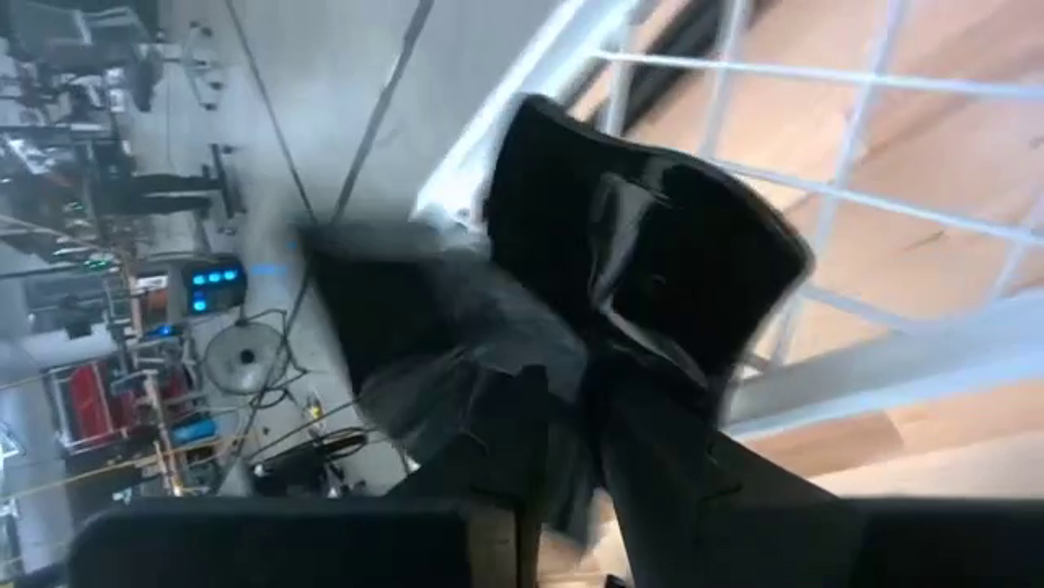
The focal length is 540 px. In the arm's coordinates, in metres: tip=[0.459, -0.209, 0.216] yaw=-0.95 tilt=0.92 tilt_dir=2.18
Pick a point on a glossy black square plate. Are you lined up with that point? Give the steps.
Glossy black square plate: at (654, 260)
Going straight down, the gripper lands at: (934, 243)
Offset right in the picture ≈ 0.005 m (measured in the arm's xy plane; from this camera angle, the point appears left of the landing spot)
Offset up in the picture ≈ 0.026 m (measured in the arm's xy plane; from this camera angle, the point appears below the landing spot)
Picture right, in the arm's axes = (cos(yaw), sin(yaw)) = (cos(-0.95), sin(-0.95)) = (0.582, -0.813)
Picture up, in the arm's axes = (-sin(yaw), cos(yaw)) = (0.813, 0.582)
Move = offset right · picture right + offset up · picture up = 0.005 · (0.582, -0.813) + 0.026 · (0.813, 0.582) = (0.024, 0.011) m
New position = tip + move = (0.459, -0.209) + (0.024, 0.011) = (0.483, -0.198) m
Distance to move = √(0.024² + 0.011²) = 0.026 m
Lined up (within 0.02 m)? 0.026 ≥ 0.02, so no
